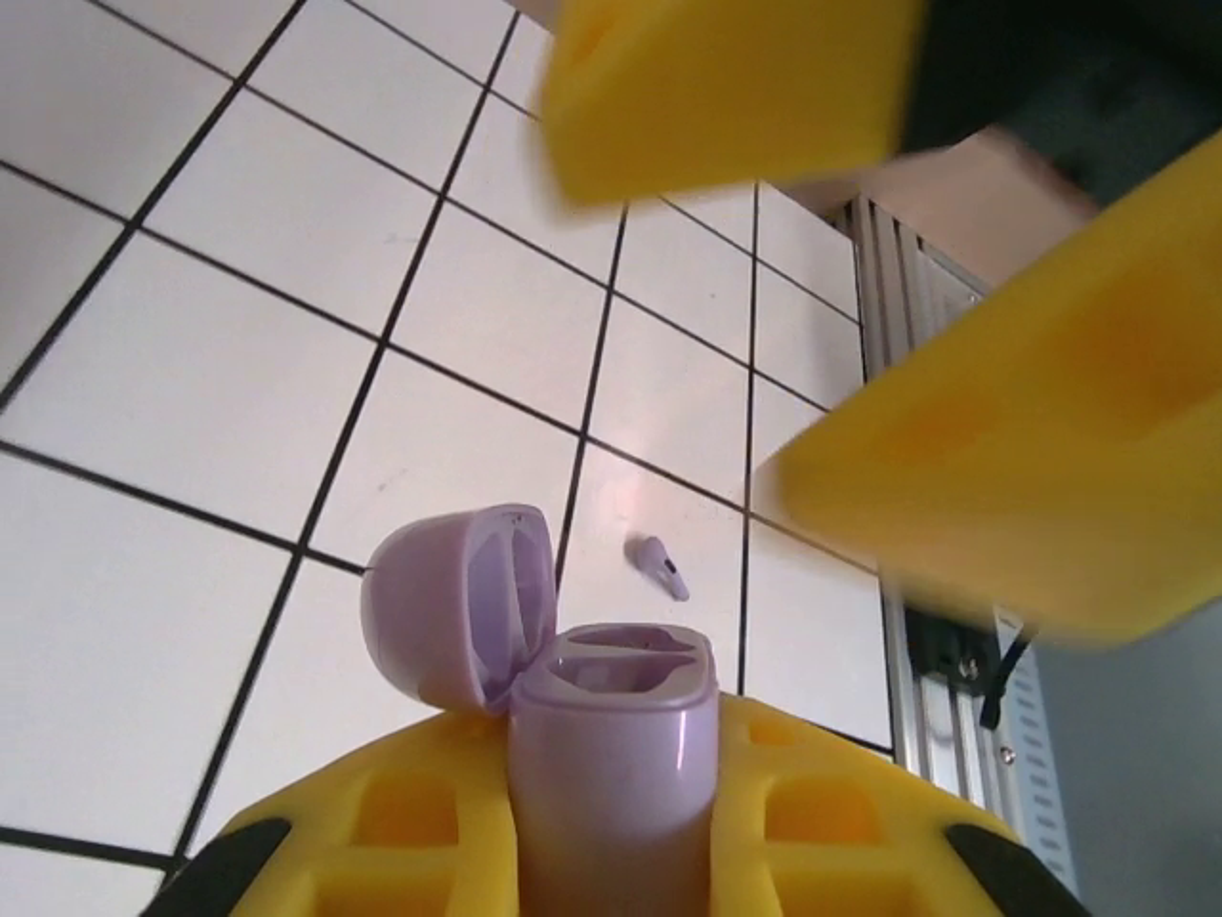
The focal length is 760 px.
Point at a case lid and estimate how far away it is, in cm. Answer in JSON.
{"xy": [461, 587], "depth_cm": 7.1}
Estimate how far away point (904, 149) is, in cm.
11.5
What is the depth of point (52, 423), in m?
0.241
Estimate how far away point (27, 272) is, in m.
0.256
